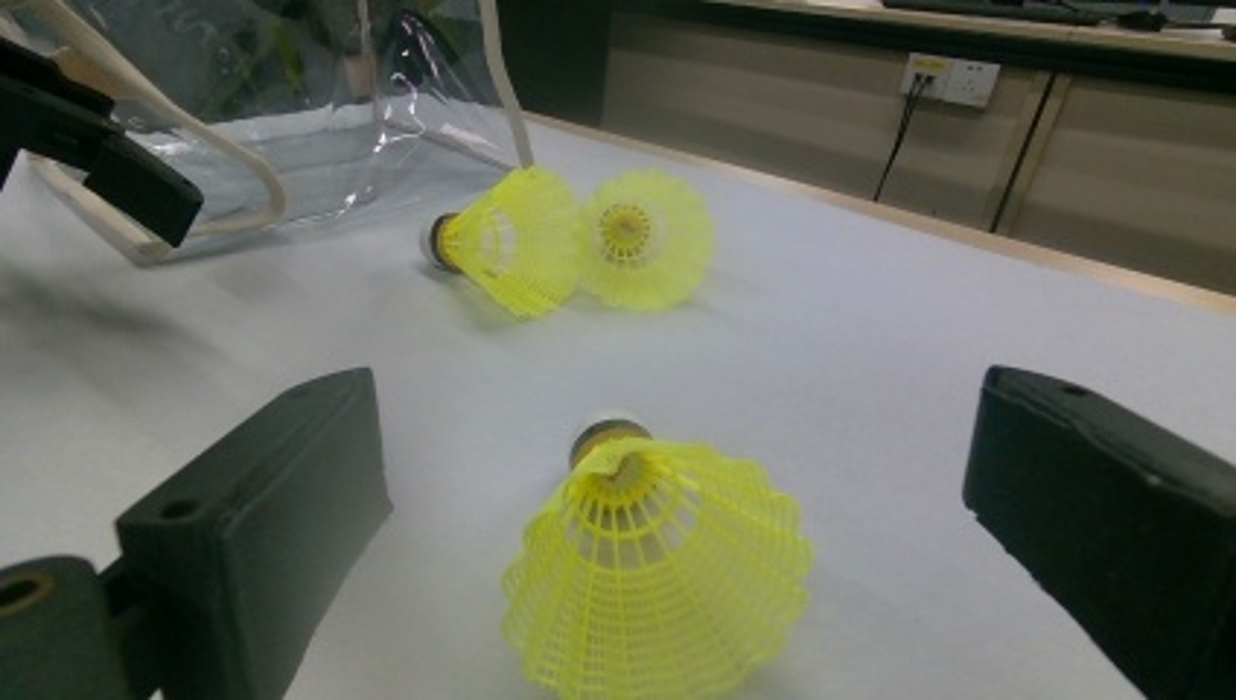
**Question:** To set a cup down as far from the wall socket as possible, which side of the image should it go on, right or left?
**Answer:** left

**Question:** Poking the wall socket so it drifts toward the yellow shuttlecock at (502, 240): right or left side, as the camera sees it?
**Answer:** right

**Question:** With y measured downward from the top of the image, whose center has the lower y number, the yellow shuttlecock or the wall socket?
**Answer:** the wall socket

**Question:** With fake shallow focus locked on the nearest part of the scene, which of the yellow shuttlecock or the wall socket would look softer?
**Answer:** the wall socket

